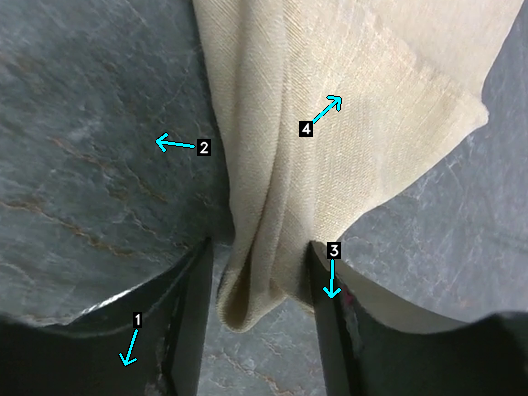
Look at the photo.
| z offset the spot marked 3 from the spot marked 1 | 1.7 in. |
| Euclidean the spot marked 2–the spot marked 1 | 3.4 in. |
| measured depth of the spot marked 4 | 6.4 in. |
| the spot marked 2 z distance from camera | 5.1 in. |
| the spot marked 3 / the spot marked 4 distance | 3.8 in. |
